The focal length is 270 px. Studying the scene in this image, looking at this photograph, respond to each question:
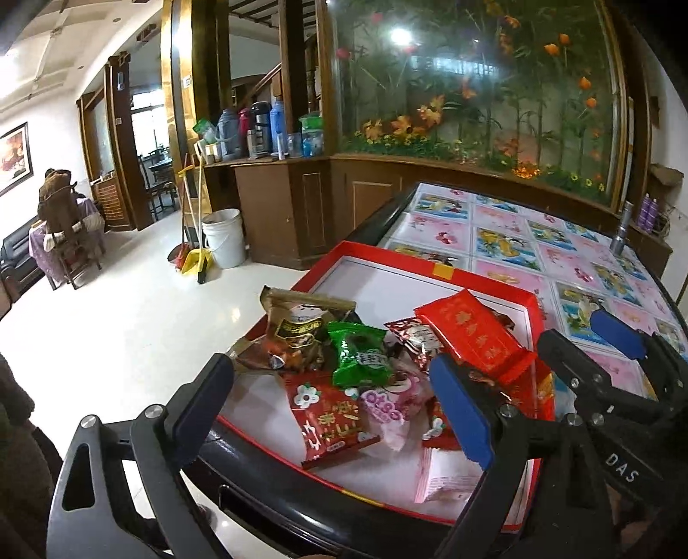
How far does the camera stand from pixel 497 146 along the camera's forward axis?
1089 mm

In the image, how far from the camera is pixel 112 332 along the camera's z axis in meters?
1.31

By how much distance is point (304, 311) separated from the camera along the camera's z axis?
0.22 m

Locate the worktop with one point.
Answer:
(559, 241)

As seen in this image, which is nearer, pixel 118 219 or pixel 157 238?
pixel 157 238

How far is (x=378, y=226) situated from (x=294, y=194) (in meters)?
1.14

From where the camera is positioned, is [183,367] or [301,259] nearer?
[183,367]

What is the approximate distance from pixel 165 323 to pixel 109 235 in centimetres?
279.4

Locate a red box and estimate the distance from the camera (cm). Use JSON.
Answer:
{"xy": [434, 269], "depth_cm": 30.7}

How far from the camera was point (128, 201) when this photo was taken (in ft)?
8.74

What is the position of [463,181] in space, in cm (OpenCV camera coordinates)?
(69.3, -52.3, 119.2)

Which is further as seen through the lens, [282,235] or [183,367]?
[282,235]

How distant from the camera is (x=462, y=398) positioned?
0.08 m

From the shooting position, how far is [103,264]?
2128 mm

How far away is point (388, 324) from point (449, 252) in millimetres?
233

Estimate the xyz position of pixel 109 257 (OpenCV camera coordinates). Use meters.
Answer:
(-2.543, -0.282, 2.254)

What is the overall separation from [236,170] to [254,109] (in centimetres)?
47.1

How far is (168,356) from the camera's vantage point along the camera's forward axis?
118.6 centimetres

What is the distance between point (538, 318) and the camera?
223 mm

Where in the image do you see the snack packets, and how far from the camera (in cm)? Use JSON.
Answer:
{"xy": [357, 357], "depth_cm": 17.3}
